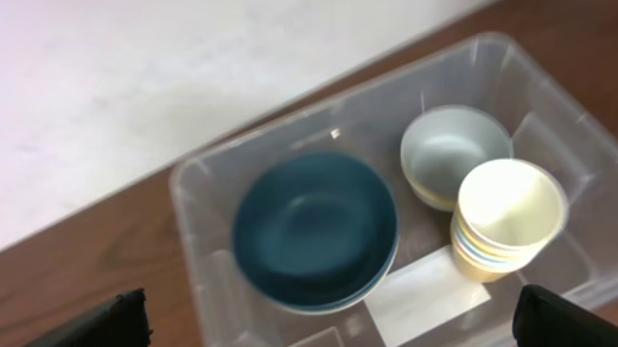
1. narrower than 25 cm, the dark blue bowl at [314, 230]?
yes
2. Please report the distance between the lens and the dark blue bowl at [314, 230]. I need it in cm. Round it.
The camera is 43 cm from the dark blue bowl at [314, 230].
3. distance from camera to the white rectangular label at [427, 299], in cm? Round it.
The depth is 42 cm.
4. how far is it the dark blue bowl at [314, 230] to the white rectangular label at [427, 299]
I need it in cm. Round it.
I get 14 cm.
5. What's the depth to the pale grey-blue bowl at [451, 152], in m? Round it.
That's 0.47 m.
